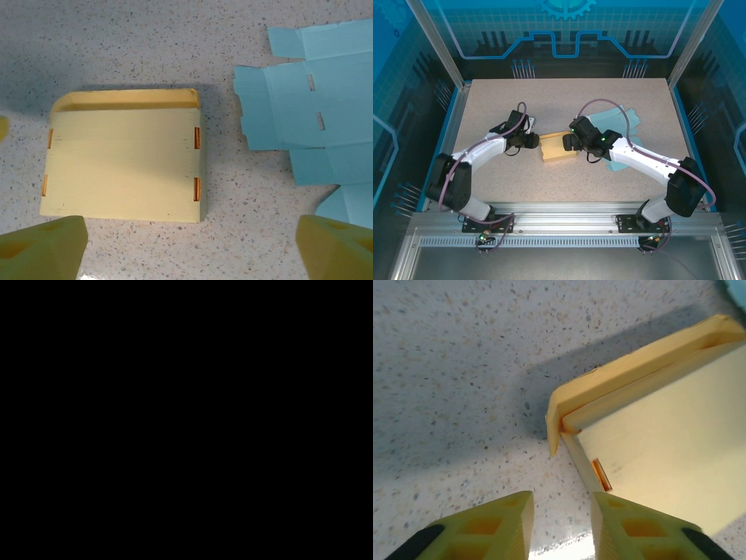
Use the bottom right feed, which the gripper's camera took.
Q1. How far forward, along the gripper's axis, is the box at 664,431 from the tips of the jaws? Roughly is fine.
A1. ~0.06 meters.

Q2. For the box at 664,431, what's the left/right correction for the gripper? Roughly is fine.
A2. 0.06 meters to the right.

